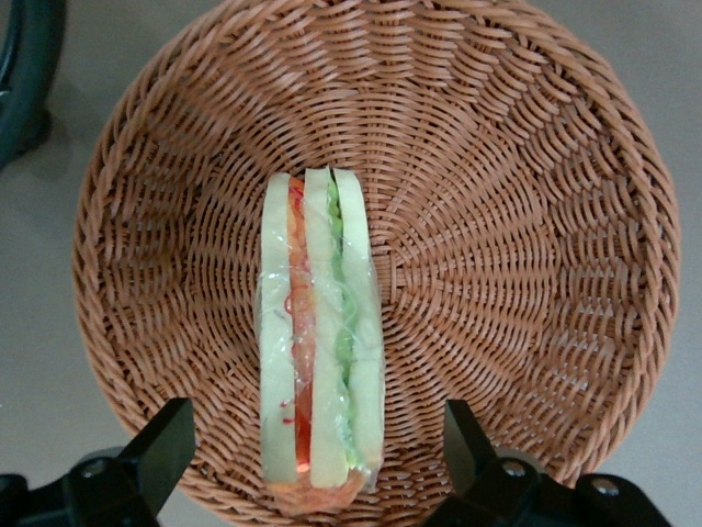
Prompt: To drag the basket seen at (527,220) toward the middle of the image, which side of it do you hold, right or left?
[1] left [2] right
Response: 1

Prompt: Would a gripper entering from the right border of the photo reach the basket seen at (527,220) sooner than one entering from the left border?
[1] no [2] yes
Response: 2

